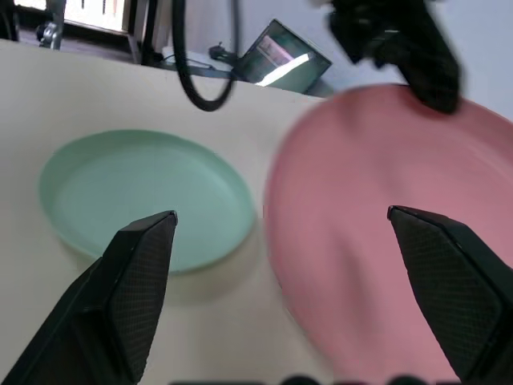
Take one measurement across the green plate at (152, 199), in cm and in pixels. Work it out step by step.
True size ≈ 19.3 cm
Opposite edges: (40, 178), (253, 219)
Size in the image = √((253 - 40)² + (219 - 178)²) = 217 px
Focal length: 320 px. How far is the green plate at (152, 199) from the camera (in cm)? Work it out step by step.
Depth = focal length × true size / size in the image = 320 × 19.3 / 217 = 28.5 cm
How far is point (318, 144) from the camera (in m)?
0.187
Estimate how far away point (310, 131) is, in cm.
18.5
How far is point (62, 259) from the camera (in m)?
0.230
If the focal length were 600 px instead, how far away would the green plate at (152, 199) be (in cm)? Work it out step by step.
Depth = focal length × true size / size in the image = 600 × 19.3 / 217 = 53.4 cm
